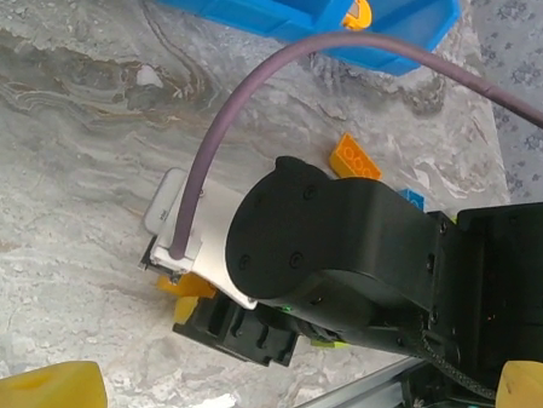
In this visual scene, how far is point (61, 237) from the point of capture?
0.326 meters

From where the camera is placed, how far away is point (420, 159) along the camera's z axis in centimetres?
59.8

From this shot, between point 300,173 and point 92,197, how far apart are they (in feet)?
0.684

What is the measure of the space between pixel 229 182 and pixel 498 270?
0.869 ft

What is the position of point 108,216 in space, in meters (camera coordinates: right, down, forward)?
(-0.117, 0.009, 0.347)

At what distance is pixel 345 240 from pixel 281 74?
347mm

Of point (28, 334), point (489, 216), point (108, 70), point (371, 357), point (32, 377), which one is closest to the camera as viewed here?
point (32, 377)

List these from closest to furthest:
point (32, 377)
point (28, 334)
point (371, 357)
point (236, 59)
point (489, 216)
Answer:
point (32, 377), point (489, 216), point (28, 334), point (236, 59), point (371, 357)

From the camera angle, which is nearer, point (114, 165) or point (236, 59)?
point (114, 165)

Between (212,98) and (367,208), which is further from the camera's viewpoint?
(212,98)

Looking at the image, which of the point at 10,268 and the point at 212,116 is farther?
the point at 212,116

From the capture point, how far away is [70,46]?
1.154ft

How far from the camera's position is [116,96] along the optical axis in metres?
0.366

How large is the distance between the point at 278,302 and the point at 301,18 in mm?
322

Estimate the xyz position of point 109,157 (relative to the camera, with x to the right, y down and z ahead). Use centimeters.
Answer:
(-11.9, -3.4, 35.5)

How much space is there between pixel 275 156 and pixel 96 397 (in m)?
0.371

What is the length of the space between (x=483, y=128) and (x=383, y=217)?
0.632 metres

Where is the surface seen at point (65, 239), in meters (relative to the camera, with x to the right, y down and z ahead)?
(-0.139, 0.024, 0.327)

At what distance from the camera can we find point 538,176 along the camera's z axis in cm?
77.1

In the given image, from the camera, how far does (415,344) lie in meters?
0.193

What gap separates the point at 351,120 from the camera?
528 millimetres

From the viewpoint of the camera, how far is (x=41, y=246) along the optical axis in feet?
1.041

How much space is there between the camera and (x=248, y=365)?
396mm
